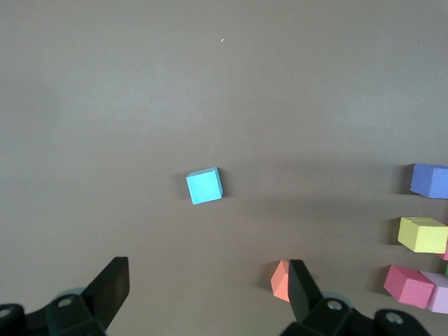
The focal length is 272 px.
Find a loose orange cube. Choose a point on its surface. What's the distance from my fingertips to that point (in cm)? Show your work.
Where the fingertips would meet: at (208, 273), depth ≈ 16.4 cm
Loose orange cube: at (281, 279), depth ≈ 59.0 cm
Forward = object depth − fingertip depth = 59.0 − 16.4 = 42.6 cm
Right of the fingertips ≈ 13.0 cm
Down from the fingertips ≈ 17.5 cm
Total distance = √(forward² + right² + down²) = √(42.6² + 13.0² + 17.5²) = 47.9 cm
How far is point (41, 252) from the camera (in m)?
0.661
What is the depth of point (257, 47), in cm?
56.5
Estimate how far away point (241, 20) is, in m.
0.558
